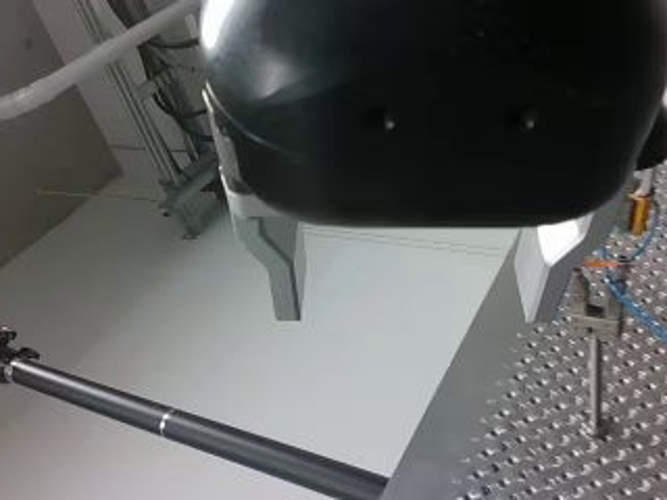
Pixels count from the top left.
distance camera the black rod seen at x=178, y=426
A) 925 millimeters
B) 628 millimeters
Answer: B) 628 millimeters
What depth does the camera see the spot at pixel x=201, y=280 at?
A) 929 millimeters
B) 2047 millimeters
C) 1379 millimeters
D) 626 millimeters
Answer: B) 2047 millimeters
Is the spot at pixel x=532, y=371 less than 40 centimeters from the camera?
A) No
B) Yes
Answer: A) No
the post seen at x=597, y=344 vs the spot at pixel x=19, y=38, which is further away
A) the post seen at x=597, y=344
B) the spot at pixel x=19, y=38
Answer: B) the spot at pixel x=19, y=38
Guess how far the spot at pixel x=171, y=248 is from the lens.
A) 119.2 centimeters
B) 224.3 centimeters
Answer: B) 224.3 centimeters
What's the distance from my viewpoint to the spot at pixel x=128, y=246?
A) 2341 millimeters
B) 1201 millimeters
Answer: A) 2341 millimeters
